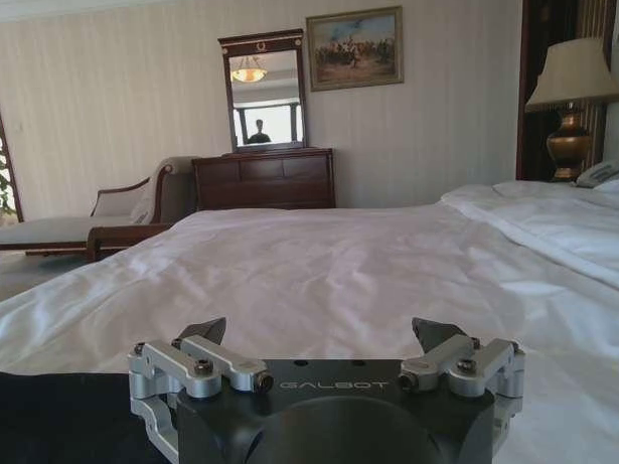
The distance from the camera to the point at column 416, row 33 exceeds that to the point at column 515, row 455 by 10 ft.
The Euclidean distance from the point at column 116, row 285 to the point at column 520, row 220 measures 3 ft.
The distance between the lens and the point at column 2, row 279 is 10 ft.
